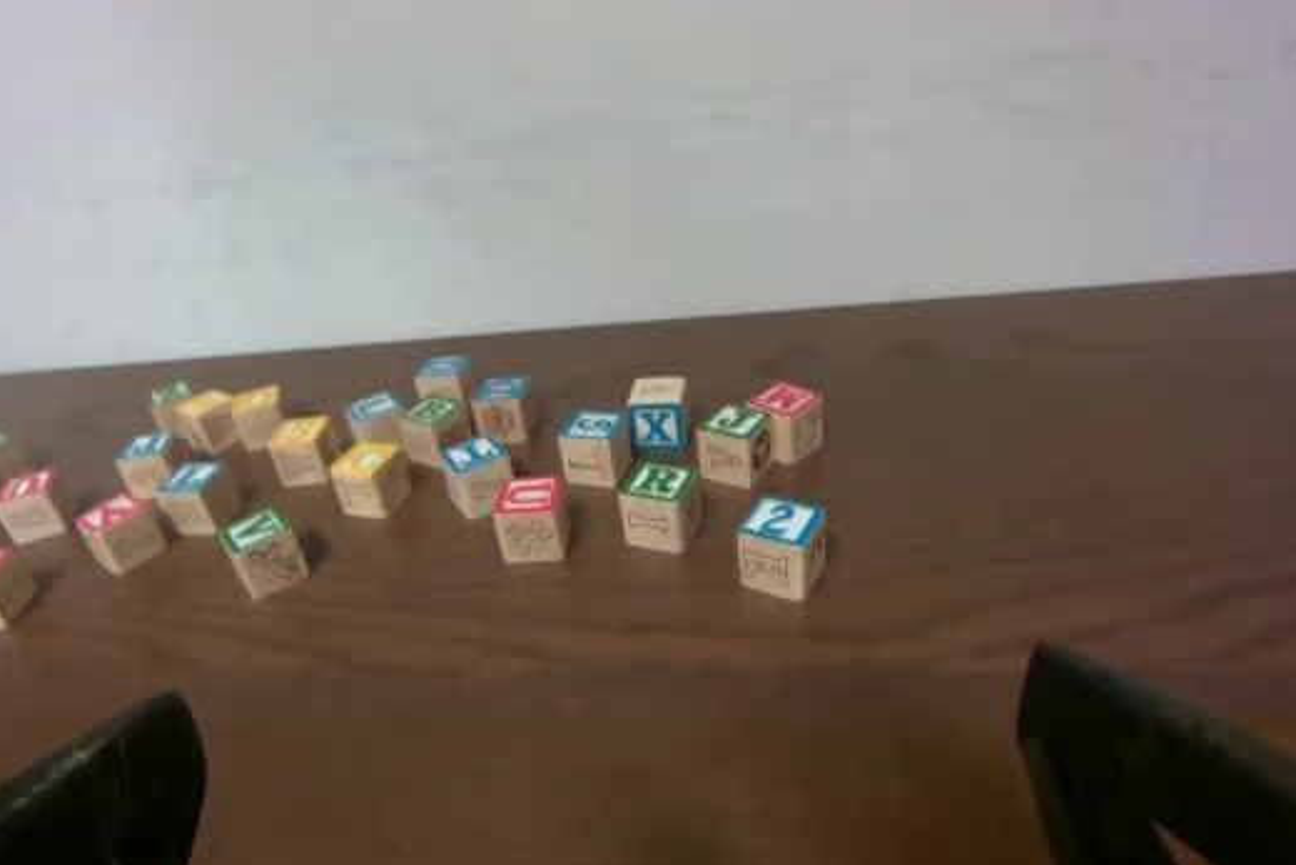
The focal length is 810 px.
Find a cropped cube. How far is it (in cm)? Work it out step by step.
Position in the image: (786, 400)
Edges: (777, 384), (810, 451)
Apparent size = sqrt((810 - 777)^2 + (451 - 384)^2) = 75 px
Real size: about 4.0 cm
Depth = focal length * real size / apparent size = 810 * 4.0 / 75 = 43.2 cm
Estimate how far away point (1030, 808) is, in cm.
25.2
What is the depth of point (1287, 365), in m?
0.441
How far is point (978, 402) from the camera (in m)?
0.456
